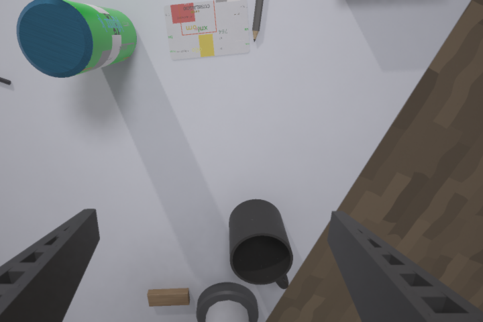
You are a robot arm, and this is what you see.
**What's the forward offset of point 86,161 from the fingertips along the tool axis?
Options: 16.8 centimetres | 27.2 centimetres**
27.2 centimetres

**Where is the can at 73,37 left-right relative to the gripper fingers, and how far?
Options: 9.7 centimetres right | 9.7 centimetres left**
9.7 centimetres left

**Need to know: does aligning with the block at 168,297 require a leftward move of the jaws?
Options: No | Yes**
Yes

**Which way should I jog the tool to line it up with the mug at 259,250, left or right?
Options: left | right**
right

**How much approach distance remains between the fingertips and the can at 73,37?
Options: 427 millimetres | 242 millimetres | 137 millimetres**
137 millimetres

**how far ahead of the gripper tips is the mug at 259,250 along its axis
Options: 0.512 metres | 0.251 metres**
0.251 metres

